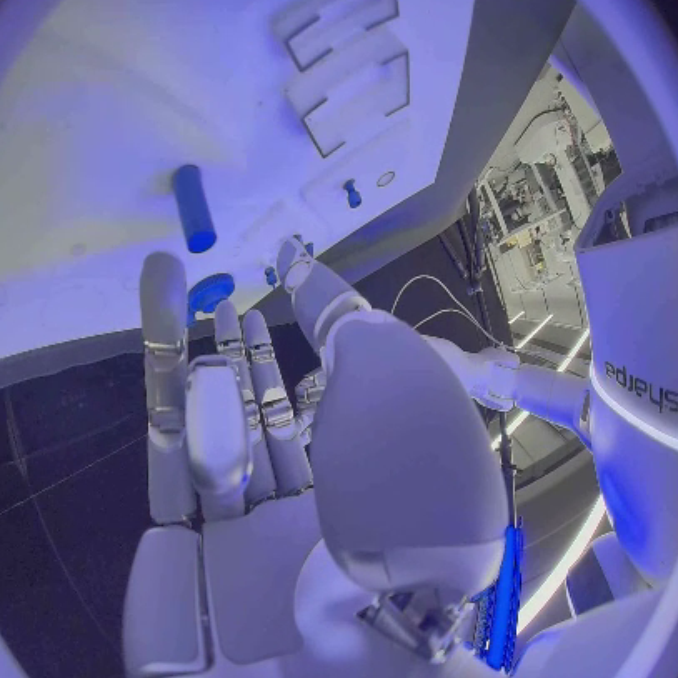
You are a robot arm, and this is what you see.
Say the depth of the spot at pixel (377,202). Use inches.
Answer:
around 10.9 in
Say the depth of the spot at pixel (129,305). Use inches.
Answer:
around 6.4 in
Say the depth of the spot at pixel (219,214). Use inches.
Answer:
around 6.0 in
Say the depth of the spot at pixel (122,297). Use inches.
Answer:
around 5.7 in
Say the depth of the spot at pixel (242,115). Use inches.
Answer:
around 3.7 in
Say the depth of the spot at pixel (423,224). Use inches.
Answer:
around 19.4 in
